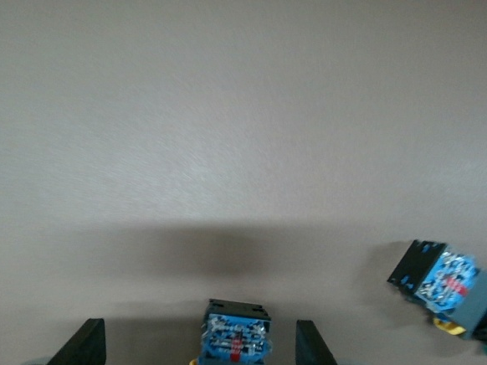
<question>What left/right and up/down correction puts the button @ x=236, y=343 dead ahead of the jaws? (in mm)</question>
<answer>right by 18, down by 10</answer>
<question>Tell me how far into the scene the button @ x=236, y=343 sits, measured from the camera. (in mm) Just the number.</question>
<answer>168</answer>
